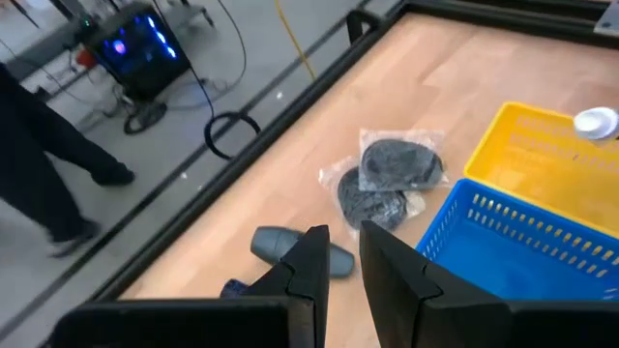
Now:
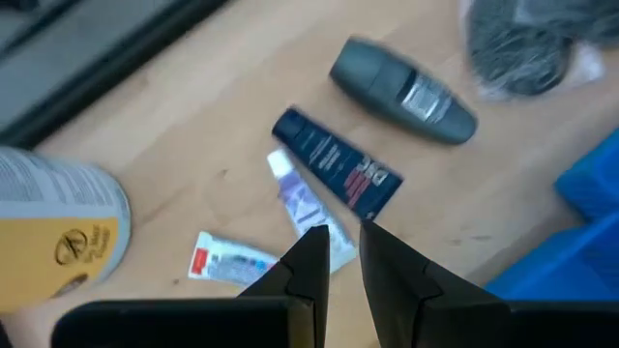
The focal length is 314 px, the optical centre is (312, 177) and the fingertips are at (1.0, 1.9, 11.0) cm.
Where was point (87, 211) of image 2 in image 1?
out of view
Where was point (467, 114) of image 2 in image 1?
[347, 254]
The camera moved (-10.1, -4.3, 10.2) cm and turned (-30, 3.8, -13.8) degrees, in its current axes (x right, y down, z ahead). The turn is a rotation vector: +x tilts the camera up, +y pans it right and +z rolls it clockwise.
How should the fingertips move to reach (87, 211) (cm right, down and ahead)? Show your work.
In image 1: out of view, so can't triangulate
Depth ≈ 21.6 cm
Right of the camera ≈ -15.7 cm
Down from the camera ≈ 2.4 cm
From the fingertips = (right, down, depth) − fingertips = (-15.7, 2.4, 21.6) − (1.0, 1.9, 11.0) = (-16.7, 0.5, 10.6) cm
Between the fingers? no
